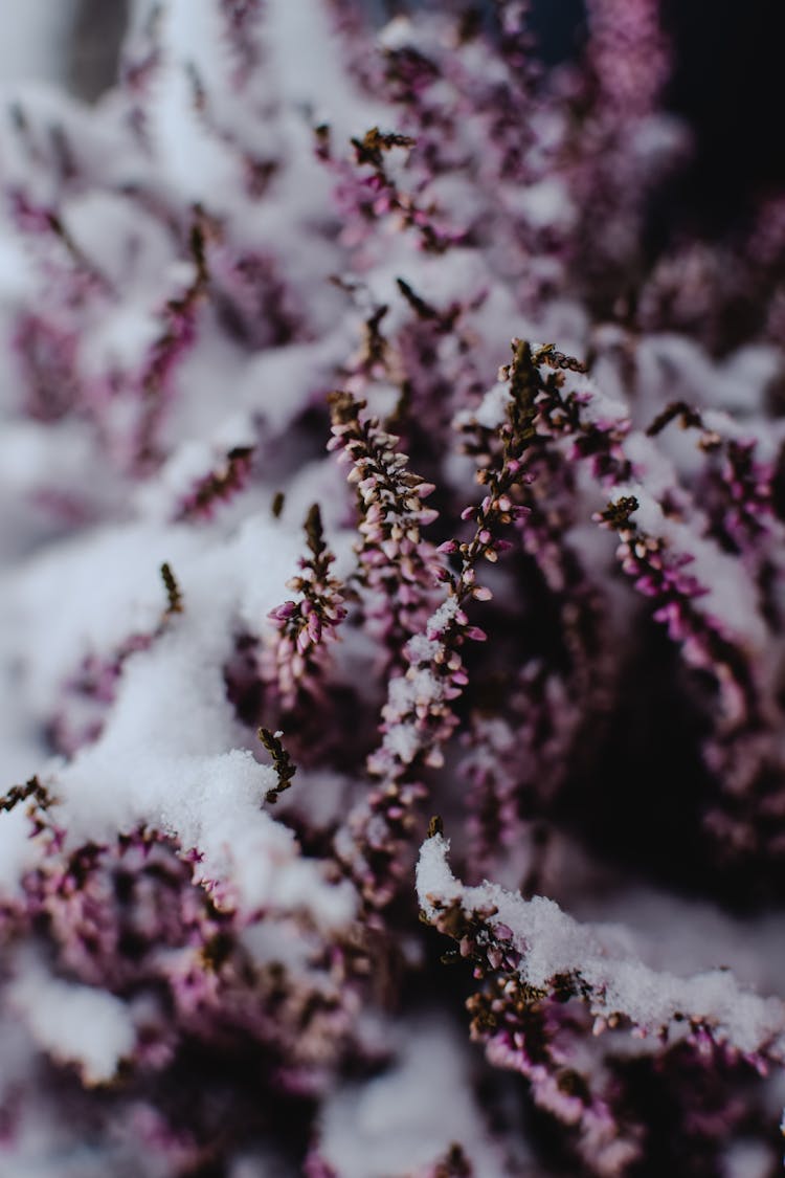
Question: Depth of the sprig of heather @ (x=435, y=666) from the viewer in cm? Return JSON.
Answer: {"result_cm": 15.9}

